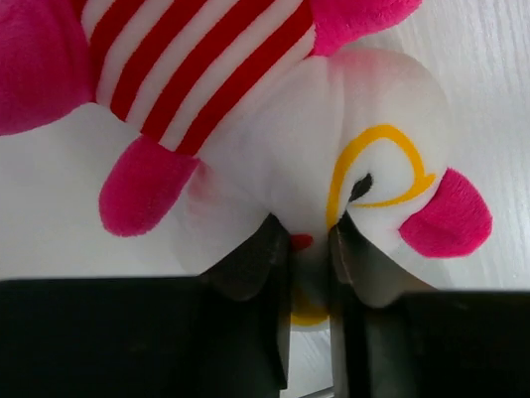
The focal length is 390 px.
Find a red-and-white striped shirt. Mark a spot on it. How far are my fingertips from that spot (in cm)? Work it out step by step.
Where the fingertips would meet: at (310, 211), depth ≈ 14.9 cm
Red-and-white striped shirt: at (189, 22), depth ≈ 10.8 cm
Ahead = object depth - fingertip depth = 10.8 - 14.9 = -4.1 cm
Right of the fingertips ≈ -3.4 cm
Down from the fingertips ≈ -5.8 cm
Straight-line distance = sqrt(ahead^2 + right^2 + down^2) = sqrt((-4.1)^2 + (-3.4)^2 + (-5.8)^2) = 7.9 cm
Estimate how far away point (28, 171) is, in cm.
18.2
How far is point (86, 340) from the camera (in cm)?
3.1
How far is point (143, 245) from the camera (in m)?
0.205
